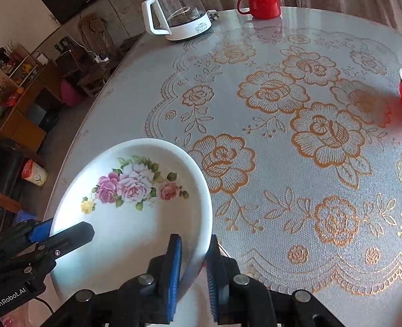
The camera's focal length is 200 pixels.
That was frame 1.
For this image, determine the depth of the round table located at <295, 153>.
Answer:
9.2 in
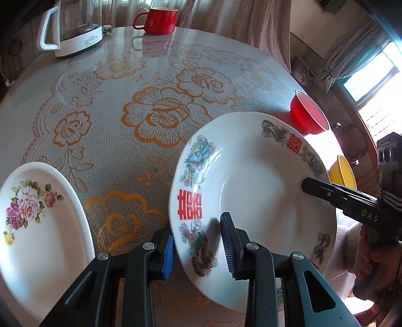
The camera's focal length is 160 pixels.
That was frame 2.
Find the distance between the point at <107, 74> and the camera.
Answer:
7.0 in
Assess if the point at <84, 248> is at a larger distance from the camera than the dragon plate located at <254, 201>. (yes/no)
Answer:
No
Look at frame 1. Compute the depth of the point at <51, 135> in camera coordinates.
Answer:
84.2 in
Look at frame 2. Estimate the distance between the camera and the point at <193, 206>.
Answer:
4.4 in
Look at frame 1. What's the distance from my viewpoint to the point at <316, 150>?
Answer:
9.0 in
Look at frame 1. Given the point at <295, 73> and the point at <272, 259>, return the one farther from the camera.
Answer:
The point at <295, 73>
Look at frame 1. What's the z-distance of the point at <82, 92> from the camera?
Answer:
84.7 in
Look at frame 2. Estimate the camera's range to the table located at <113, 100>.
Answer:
6.4 in
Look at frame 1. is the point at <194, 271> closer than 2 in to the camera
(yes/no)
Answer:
No
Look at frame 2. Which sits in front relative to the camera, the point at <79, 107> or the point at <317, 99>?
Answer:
The point at <79, 107>
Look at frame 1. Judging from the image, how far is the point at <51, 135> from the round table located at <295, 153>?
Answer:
112.5 in
